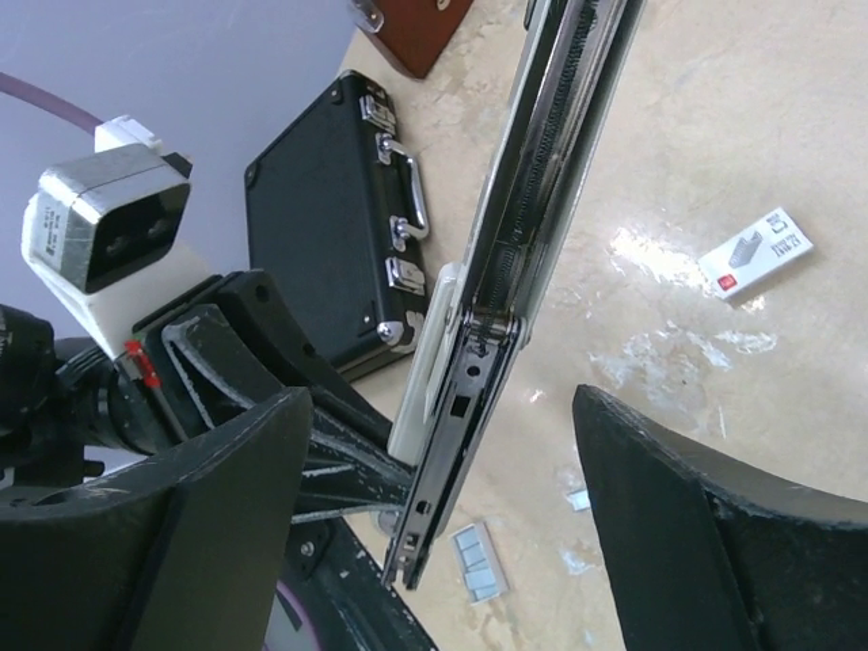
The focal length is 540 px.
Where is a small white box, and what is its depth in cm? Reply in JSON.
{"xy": [773, 240], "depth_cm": 30.2}
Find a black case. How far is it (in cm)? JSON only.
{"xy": [332, 189], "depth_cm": 51.4}
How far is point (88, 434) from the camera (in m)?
0.242
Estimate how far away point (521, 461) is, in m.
0.406
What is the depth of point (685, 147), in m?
0.359
